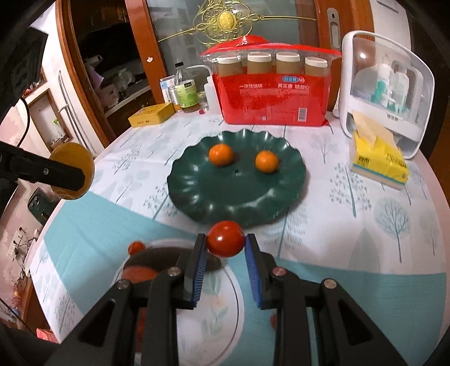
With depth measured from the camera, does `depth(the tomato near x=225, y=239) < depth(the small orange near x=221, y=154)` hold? yes
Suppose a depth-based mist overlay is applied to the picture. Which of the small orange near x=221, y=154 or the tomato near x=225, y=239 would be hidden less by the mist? the tomato
